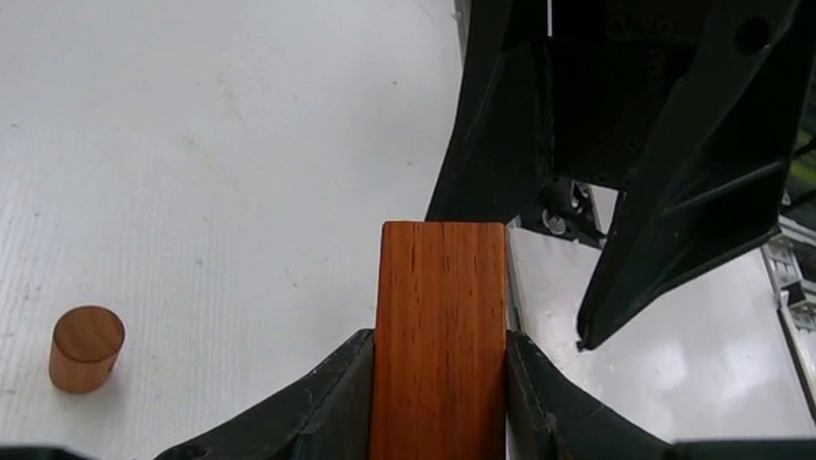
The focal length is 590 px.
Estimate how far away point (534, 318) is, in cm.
53.1
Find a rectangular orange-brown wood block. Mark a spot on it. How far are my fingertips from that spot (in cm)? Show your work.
Where the fingertips would meet: at (439, 344), depth ≈ 14.9 cm
Rectangular orange-brown wood block: at (442, 286), depth ≈ 13.3 cm
Ahead = object depth − fingertip depth = 13.3 − 14.9 = -1.6 cm
Right of the fingertips ≈ 0.1 cm
Down from the fingertips ≈ -1.5 cm
Straight-line distance = √(ahead² + right² + down²) = √((-1.6)² + 0.1² + (-1.5)²) = 2.2 cm
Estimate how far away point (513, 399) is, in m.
0.115
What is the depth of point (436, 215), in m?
0.167
